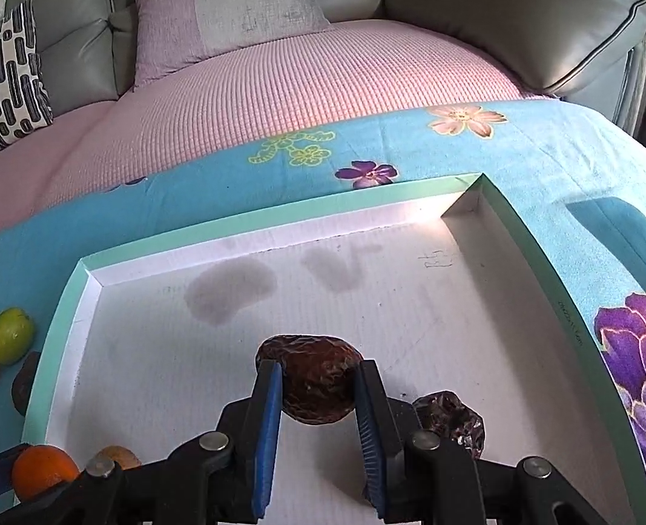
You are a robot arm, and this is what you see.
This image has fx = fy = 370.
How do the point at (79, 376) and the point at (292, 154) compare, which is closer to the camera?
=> the point at (79, 376)
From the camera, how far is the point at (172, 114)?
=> ~45.7 cm
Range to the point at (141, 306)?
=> ~23.0 cm
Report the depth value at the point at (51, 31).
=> ~67.5 cm
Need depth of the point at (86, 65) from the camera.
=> ~72.5 cm
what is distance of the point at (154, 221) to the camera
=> ~29.5 cm
